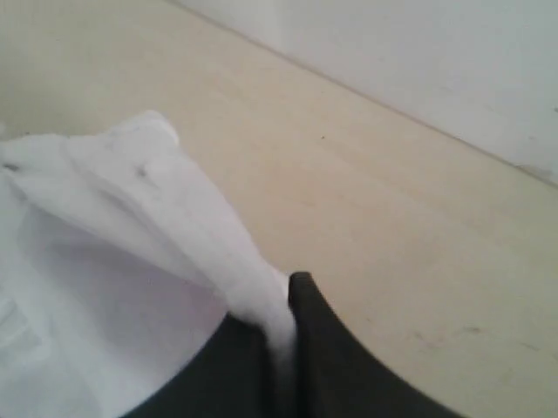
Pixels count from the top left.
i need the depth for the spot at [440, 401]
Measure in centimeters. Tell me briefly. The camera is separated from the spot at [440, 401] by 25.3 centimeters.
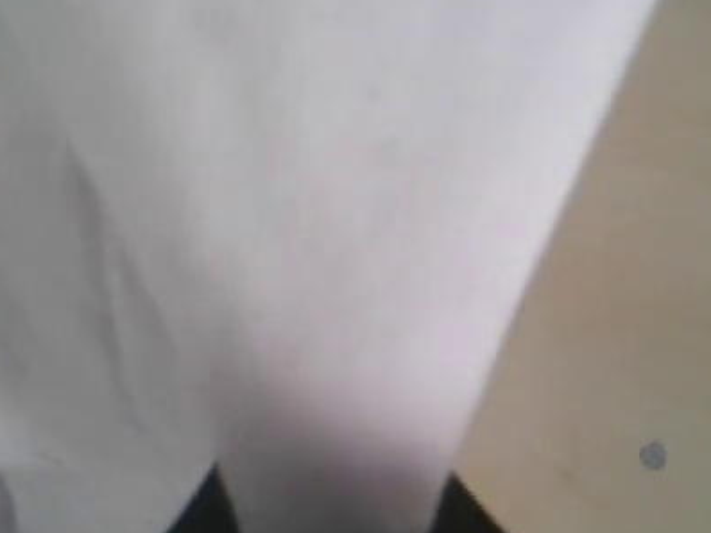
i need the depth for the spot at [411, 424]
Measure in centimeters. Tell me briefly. The camera is separated from the spot at [411, 424] by 16.9 centimeters.
